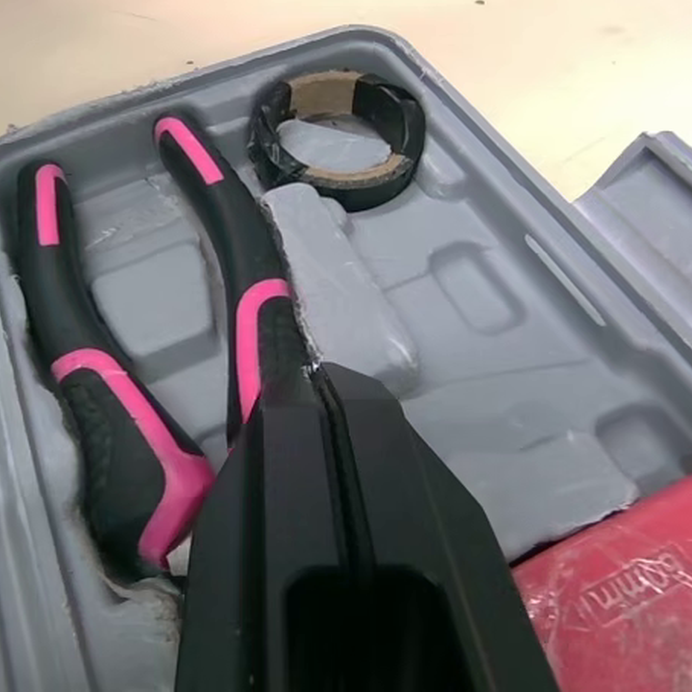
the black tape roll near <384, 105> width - 4.4 cm.
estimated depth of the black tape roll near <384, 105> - 15.6 cm.
